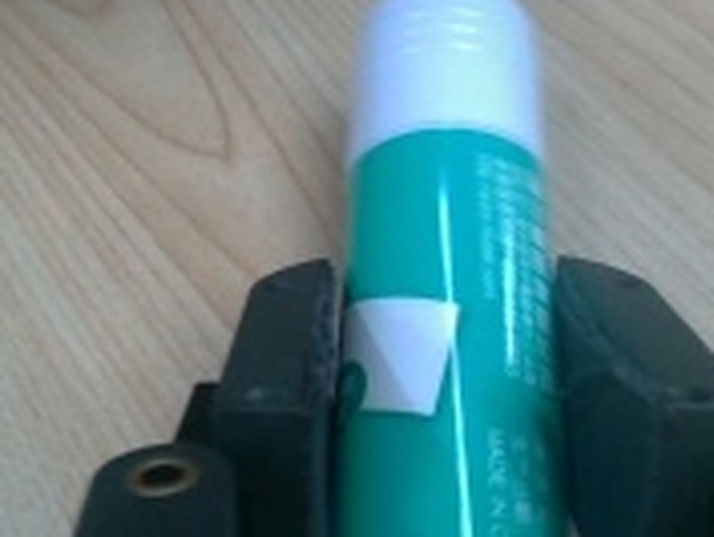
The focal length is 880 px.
### Estimate how far from the lens the spot at pixel (6, 272) is. [inches]
5

### Estimate the distance between the camera and the spot at pixel (151, 74). [inches]
6

### What's the camera depth reading for the spot at pixel (679, 264)? [inches]
5

